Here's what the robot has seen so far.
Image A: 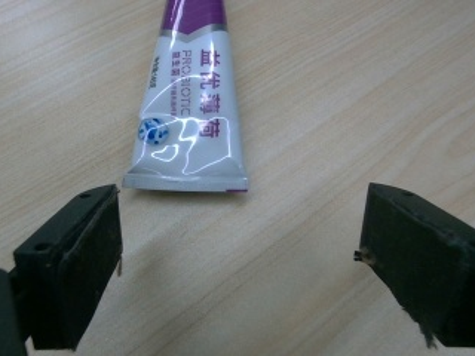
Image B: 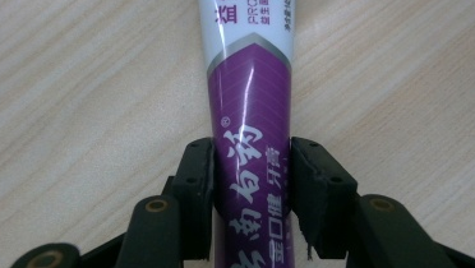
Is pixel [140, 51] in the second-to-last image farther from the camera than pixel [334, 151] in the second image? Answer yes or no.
Yes
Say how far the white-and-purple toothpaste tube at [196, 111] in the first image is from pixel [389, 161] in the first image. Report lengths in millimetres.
83
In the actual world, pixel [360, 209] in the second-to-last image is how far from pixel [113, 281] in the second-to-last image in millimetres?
97
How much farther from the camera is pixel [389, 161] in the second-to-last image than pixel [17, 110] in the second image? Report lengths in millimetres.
24
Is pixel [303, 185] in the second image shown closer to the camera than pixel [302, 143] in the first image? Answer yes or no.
Yes
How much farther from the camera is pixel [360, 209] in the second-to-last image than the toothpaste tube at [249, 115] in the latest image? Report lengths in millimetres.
43
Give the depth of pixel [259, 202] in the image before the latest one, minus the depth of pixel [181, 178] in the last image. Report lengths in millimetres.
56
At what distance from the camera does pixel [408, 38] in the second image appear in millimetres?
127
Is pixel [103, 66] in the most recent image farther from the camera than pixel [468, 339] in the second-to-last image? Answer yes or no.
Yes
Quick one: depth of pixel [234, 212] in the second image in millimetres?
79
